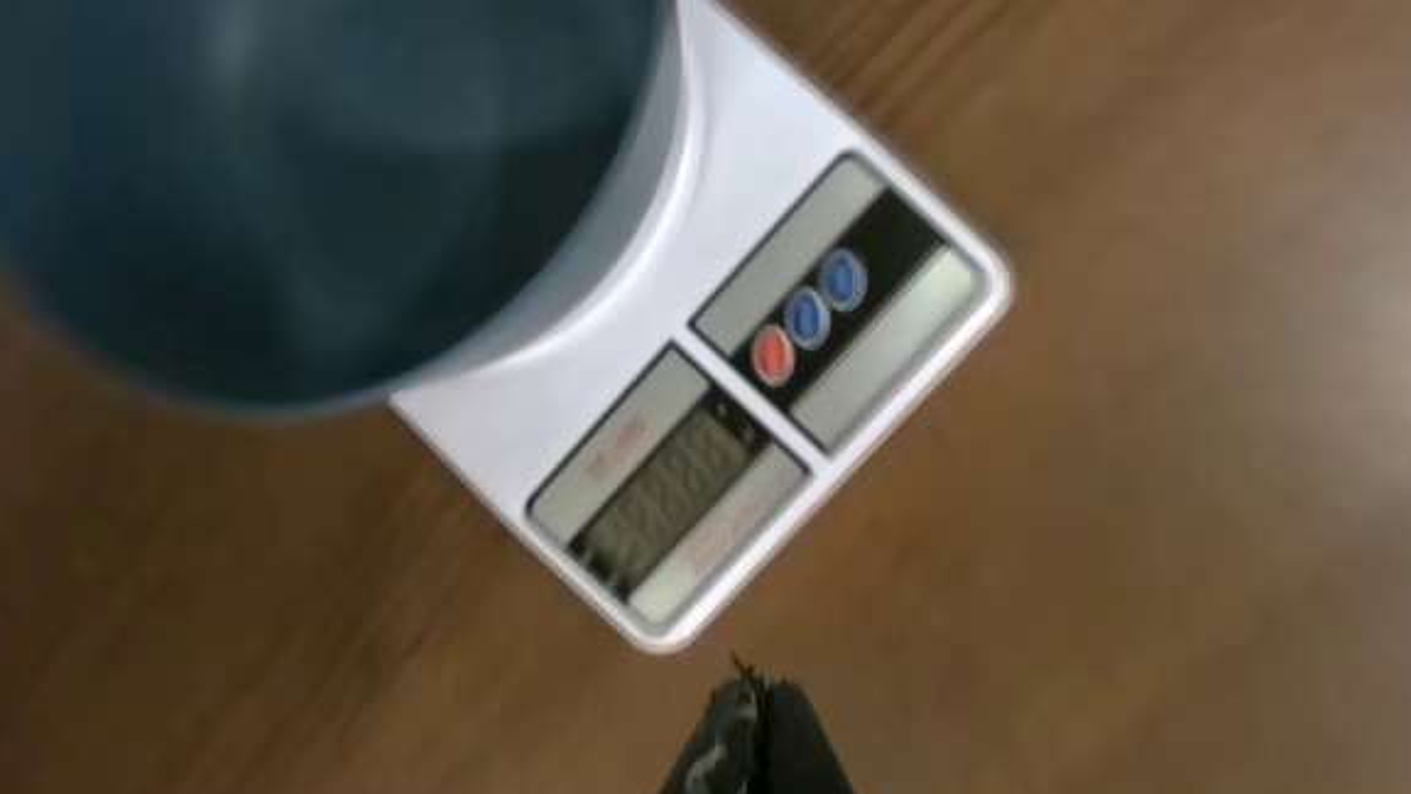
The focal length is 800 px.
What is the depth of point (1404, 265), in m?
0.216
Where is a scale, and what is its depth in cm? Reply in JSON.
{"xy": [799, 287], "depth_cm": 22.3}
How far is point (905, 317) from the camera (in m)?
0.221
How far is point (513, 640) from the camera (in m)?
0.259
